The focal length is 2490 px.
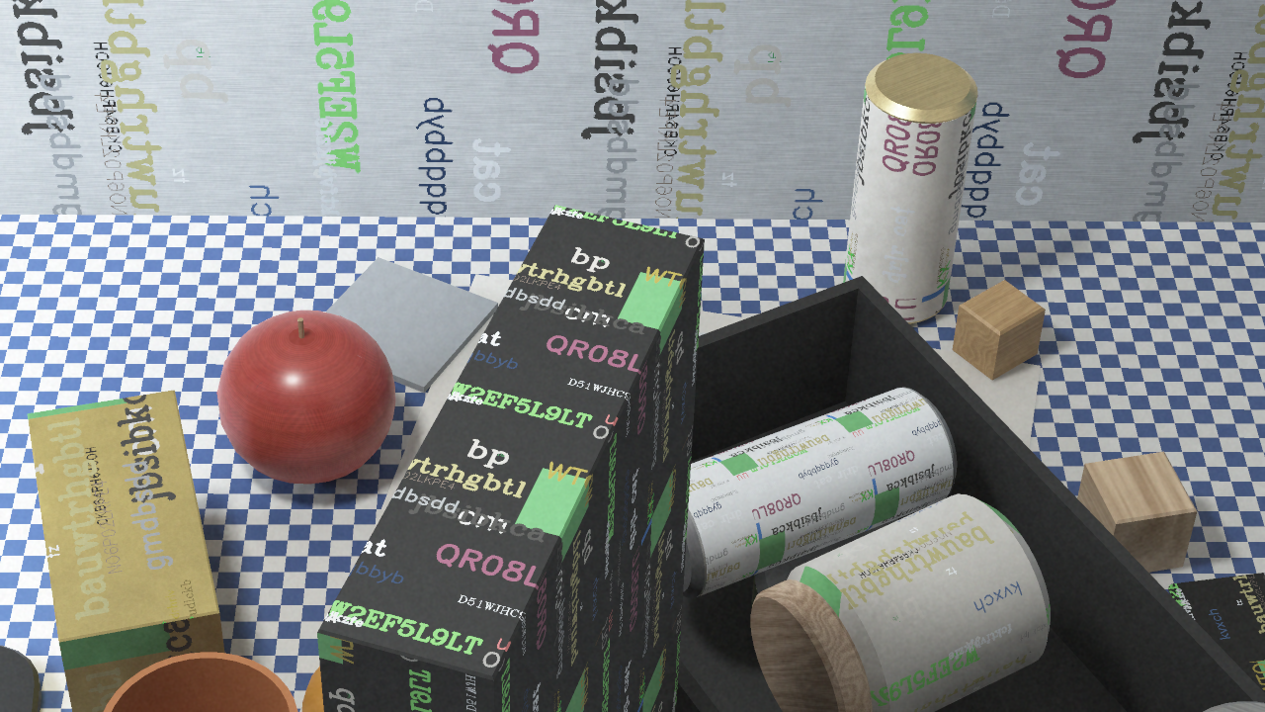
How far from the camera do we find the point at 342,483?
1.157 m

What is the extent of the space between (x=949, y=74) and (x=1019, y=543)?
280 mm

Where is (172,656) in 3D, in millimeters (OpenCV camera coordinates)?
(-185, 120, 1001)

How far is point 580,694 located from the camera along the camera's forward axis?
0.794m

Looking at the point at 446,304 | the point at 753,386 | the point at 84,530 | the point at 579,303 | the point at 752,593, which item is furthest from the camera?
the point at 446,304

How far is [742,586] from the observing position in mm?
1111

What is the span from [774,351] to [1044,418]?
0.480 ft

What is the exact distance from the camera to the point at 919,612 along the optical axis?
3.184 ft

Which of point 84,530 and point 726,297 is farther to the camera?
point 726,297

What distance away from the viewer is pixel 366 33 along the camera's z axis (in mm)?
1486

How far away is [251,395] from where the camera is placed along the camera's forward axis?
1110 millimetres

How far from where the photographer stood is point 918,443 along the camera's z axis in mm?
1064

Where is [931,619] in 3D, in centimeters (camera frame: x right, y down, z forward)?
(11.6, 10.3, 97.1)

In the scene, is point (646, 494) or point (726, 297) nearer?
point (646, 494)

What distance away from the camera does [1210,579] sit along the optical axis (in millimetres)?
1126

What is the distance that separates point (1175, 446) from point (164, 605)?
49.0 centimetres

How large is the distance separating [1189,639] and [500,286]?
41.6 centimetres

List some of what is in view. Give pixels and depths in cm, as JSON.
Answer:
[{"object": "can", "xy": [910, 180], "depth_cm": 118.1}]
